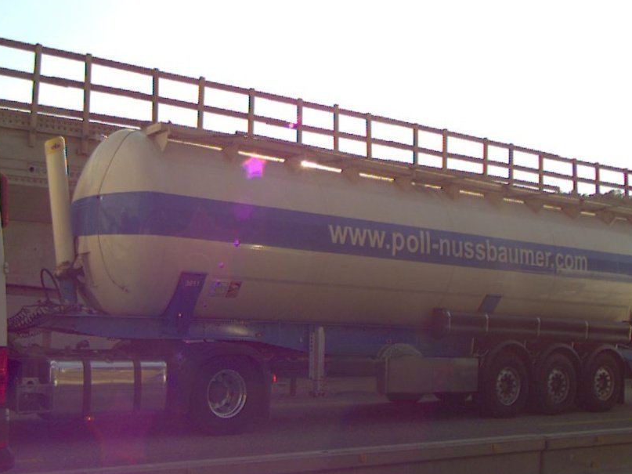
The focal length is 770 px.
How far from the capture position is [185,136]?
974cm

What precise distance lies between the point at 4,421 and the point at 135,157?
503 centimetres

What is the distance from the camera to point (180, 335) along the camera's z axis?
33.1 feet

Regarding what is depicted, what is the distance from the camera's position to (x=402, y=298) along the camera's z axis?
12.1 metres

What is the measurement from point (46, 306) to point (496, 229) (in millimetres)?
9102

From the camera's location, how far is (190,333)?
32.5 feet

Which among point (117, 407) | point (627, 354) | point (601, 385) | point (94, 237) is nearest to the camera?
point (117, 407)

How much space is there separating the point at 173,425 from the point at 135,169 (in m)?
3.21

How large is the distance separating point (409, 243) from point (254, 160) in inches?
105

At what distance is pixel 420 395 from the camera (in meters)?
15.1

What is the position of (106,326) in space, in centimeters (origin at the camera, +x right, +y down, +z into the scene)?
(-259, 105, 921)

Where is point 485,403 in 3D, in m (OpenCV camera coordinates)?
(2.74, 2.63, 13.04)

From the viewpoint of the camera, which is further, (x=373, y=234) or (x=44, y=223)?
(x=373, y=234)

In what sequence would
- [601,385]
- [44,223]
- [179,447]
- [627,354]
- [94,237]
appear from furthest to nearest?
[627,354] > [601,385] > [94,237] > [179,447] > [44,223]

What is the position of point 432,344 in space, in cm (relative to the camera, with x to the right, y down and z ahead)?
(186, 169, 1291)

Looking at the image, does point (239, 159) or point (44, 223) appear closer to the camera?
point (44, 223)

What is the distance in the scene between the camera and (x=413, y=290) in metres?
12.1

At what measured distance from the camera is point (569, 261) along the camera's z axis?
558 inches

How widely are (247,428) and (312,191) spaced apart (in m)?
3.25

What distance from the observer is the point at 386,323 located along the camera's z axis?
12.2 m

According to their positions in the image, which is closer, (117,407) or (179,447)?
(179,447)

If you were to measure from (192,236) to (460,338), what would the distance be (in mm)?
5734

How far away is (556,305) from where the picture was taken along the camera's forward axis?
47.4 feet
